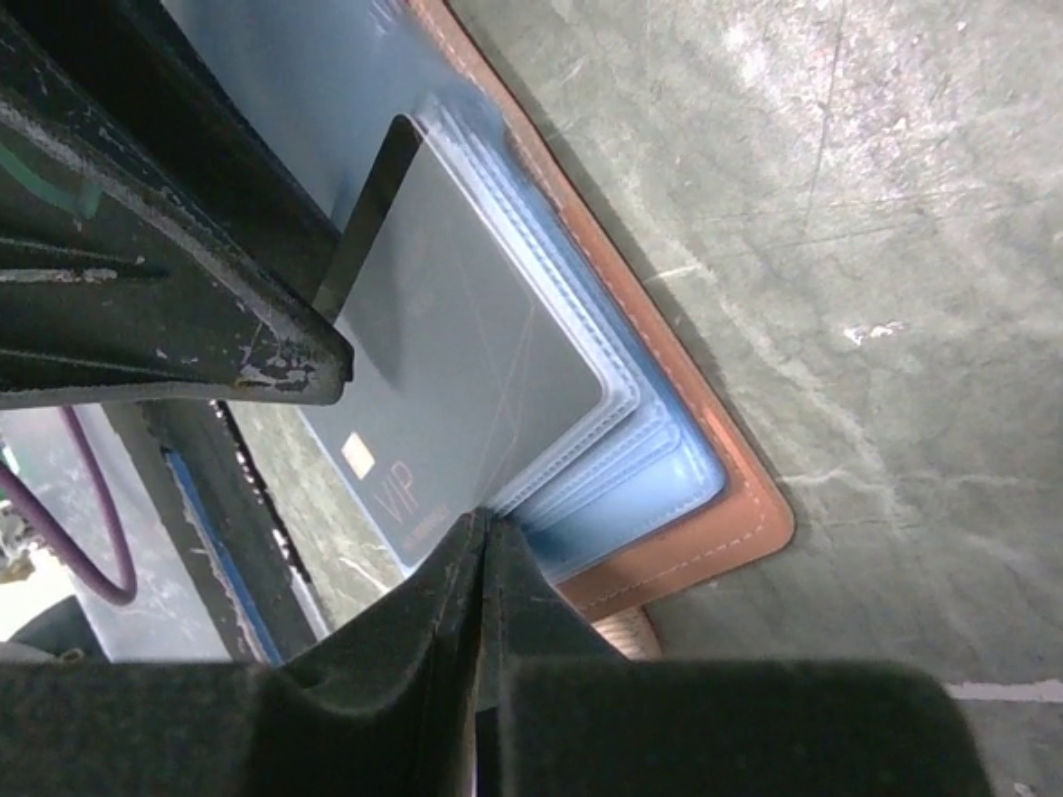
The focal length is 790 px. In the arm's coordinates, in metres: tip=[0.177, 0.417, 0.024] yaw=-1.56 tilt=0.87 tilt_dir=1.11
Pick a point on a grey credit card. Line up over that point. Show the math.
Grey credit card: at (478, 387)
Where the gripper would land: (527, 506)
Error right in the image ≈ -0.001 m
Error up in the image ≈ 0.030 m
Image right, in the arm's axes = (cos(yaw), sin(yaw)) = (cos(-1.56), sin(-1.56)) = (0.011, -1.000)
Image up, in the arm's axes = (-sin(yaw), cos(yaw)) = (1.000, 0.011)
Move = error right × image right + error up × image up = -0.001 × (0.011, -1.000) + 0.030 × (1.000, 0.011) = (0.030, 0.001) m
New position = tip + move = (0.177, 0.417) + (0.030, 0.001) = (0.207, 0.418) m
Length of the move = √(0.030² + 0.001²) = 0.030 m
Lined up to begin with (within 0.02 m)? 0.030 ≥ 0.02, so no
